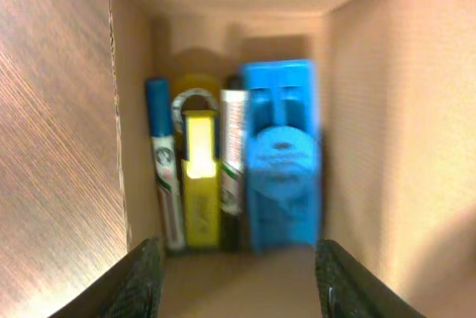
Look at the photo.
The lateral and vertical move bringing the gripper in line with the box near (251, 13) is 0.7 cm to the right and 5.2 cm up.
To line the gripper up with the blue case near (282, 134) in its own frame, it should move 2.9 cm to the right and 2.8 cm down.
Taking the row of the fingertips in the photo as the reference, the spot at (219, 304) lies below it.
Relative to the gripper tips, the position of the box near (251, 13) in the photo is higher.
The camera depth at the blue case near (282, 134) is 23.8 cm.
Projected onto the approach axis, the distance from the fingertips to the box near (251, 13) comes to 18.9 cm.
